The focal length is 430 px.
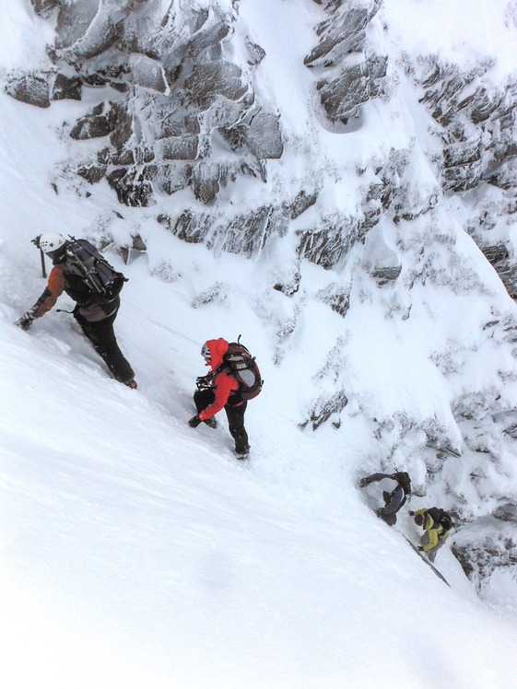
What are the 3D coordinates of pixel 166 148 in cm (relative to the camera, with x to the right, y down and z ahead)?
(-235, -500, 1088)

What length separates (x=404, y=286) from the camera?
684 inches

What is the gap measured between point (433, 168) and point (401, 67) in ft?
14.1

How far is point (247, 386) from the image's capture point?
303 inches

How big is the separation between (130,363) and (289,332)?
223 inches

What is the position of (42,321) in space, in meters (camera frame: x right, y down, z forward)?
(-3.65, -0.40, 7.21)

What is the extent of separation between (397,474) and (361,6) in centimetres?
1377

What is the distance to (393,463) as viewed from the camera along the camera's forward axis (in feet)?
48.6

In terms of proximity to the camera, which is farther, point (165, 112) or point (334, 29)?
point (334, 29)

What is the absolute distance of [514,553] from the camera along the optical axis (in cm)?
1950

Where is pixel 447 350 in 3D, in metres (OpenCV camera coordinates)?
(8.02, 0.25, 18.06)

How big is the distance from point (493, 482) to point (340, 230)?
13151mm

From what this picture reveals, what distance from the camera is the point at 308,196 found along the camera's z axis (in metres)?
13.2

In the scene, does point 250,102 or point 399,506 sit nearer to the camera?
point 250,102

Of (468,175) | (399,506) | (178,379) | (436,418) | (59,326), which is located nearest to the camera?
(59,326)

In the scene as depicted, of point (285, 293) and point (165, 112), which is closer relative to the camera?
point (165, 112)

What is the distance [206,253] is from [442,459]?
13.5 metres

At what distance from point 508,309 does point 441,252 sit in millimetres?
3947

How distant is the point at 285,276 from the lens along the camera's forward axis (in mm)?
12930

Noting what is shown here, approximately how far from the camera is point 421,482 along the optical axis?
52.8 ft

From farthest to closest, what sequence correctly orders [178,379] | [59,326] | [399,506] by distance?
[399,506] > [178,379] > [59,326]

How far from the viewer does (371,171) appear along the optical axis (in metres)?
14.6

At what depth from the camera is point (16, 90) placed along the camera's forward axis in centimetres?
961
